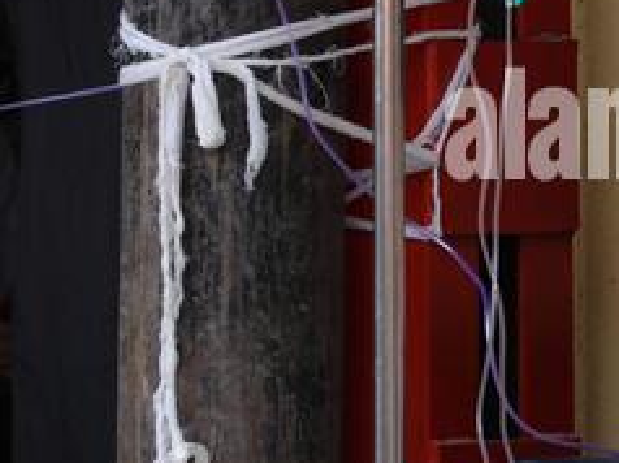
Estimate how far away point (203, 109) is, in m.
6.984
